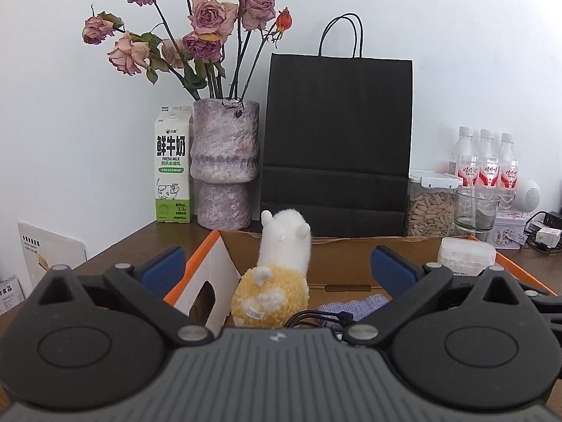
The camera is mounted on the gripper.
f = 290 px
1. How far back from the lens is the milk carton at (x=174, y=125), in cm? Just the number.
52.8
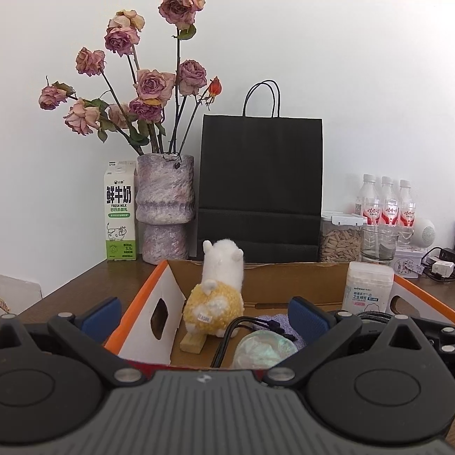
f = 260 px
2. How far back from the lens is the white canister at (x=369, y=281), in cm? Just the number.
27.7
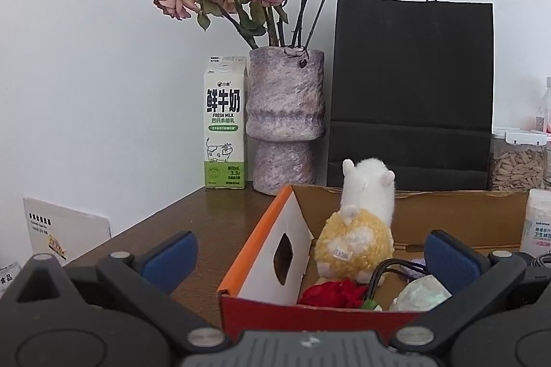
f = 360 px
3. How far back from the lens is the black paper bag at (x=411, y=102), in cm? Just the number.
52.1
